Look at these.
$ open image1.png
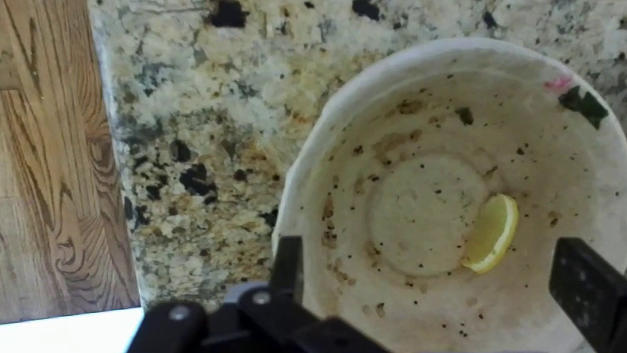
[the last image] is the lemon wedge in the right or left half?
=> right
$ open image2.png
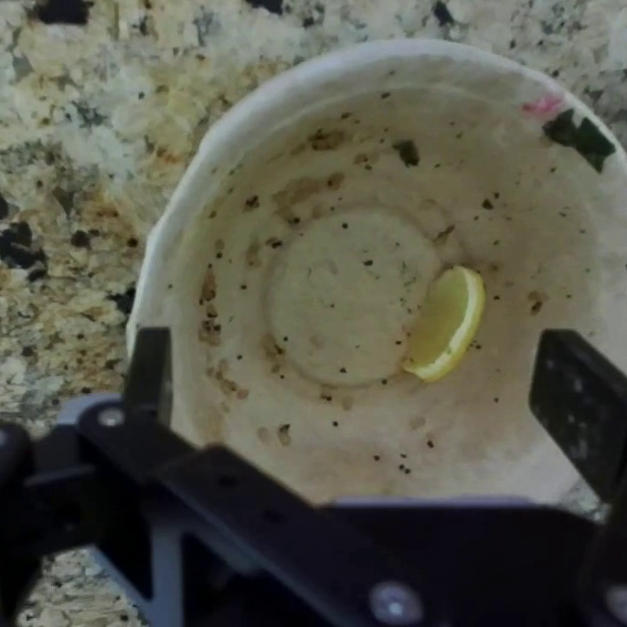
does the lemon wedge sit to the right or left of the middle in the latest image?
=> right
